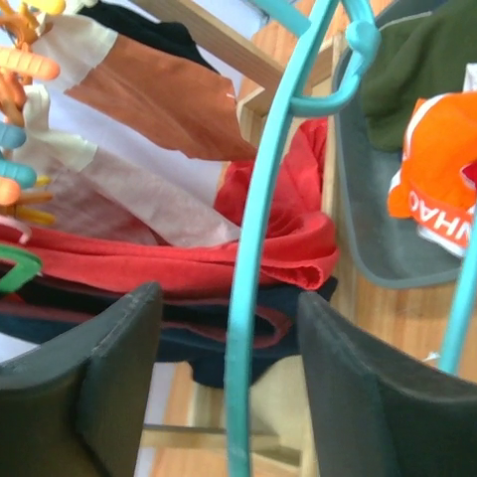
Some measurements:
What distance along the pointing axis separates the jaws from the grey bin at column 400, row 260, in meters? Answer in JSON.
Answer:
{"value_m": 0.200}
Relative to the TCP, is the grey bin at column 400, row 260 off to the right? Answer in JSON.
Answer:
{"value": true}
